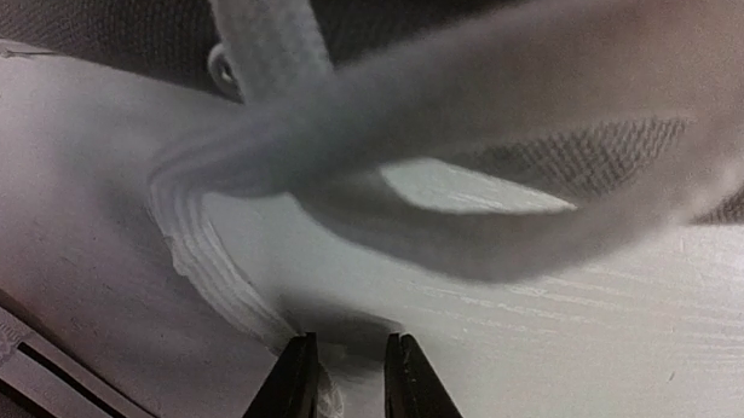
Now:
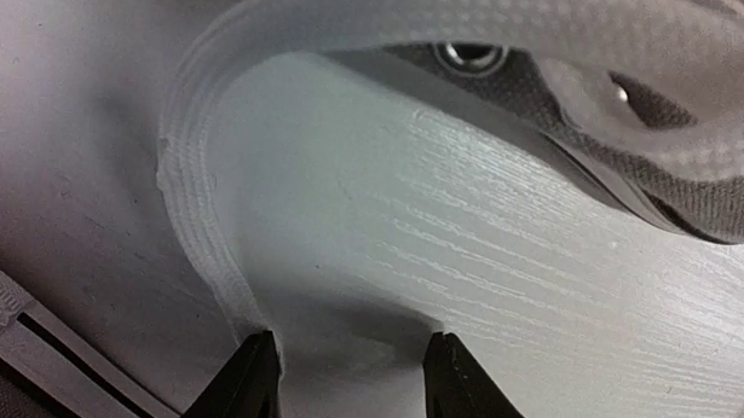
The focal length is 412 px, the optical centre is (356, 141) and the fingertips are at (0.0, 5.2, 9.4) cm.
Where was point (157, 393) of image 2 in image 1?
[154, 410]
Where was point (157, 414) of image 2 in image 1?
out of view
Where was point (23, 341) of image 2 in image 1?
[25, 367]
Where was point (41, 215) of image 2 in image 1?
[31, 258]
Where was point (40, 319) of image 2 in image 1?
[39, 348]
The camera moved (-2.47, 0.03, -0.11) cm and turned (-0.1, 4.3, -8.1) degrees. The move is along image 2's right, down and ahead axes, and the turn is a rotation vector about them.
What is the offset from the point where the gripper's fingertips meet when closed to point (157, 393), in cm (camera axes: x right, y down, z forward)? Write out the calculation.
Match in image 1: (154, 410)
Lens distortion: too large to triangulate
Depth by eye ≈ 9.7 cm
Right of the camera ≈ -5.9 cm
Down from the camera ≈ 7.5 cm
Offset = (right, down, depth) − fingertips = (-5.9, 7.5, 9.7) − (0.0, 5.2, 9.4) = (-5.9, 2.3, 0.3) cm
Would the fingertips close on that exact spot? no
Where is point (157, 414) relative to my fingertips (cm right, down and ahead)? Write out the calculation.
Match in image 1: out of view, so can't triangulate
Depth by eye ≈ 9.0 cm
Right of the camera ≈ -5.6 cm
Down from the camera ≈ 7.8 cm
Offset = (right, down, depth) − fingertips = (-5.6, 7.8, 9.0) − (0.0, 5.2, 9.4) = (-5.6, 2.6, -0.4) cm
Would the fingertips close on that exact spot? no
